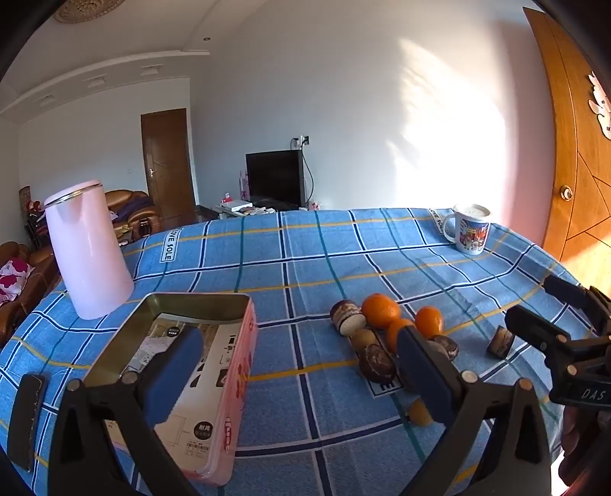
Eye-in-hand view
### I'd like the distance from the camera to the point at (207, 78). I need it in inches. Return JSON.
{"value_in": 100.6}

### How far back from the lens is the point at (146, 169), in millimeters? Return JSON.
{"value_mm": 3259}

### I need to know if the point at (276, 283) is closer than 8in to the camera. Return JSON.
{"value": false}

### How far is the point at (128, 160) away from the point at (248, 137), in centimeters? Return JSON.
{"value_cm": 249.4}

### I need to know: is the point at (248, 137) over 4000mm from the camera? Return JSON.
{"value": false}

